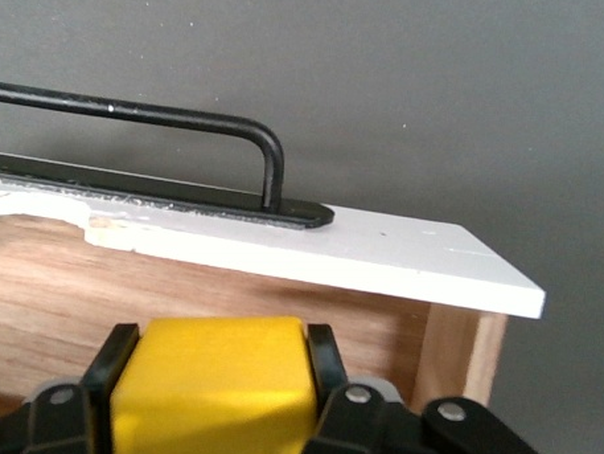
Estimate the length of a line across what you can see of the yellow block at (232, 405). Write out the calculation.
Real size ~ 4.7 cm
Edges: (111, 405), (315, 405)
Size in pixels = 315 - 111 = 204 px
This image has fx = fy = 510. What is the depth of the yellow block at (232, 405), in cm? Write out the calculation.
Depth = focal length * real size / size in pixels = 510 * 4.7 / 204 = 11.8 cm
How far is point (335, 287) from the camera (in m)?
0.220
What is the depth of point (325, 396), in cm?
12.2
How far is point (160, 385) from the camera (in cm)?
12.1
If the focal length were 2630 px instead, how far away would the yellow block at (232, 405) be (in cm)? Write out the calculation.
Depth = focal length * real size / size in pixels = 2630 * 4.7 / 204 = 60.6 cm
